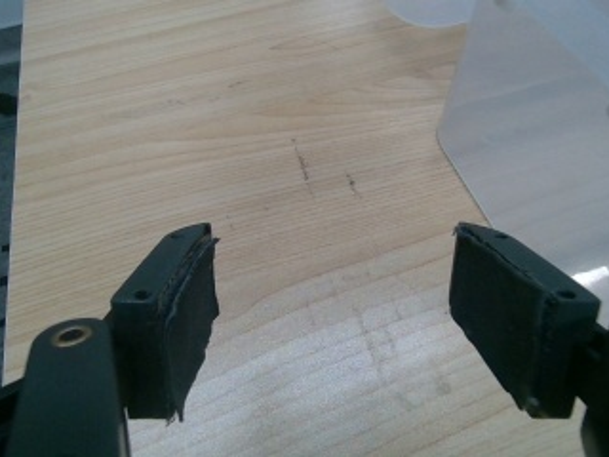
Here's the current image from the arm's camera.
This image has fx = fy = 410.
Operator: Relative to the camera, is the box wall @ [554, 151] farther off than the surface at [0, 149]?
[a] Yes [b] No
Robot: b
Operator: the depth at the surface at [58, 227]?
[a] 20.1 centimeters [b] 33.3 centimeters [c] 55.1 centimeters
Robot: a
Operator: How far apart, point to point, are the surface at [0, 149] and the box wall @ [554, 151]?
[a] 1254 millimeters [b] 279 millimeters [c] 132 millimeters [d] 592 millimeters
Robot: a
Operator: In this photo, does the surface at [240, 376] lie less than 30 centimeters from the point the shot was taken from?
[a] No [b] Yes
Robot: b
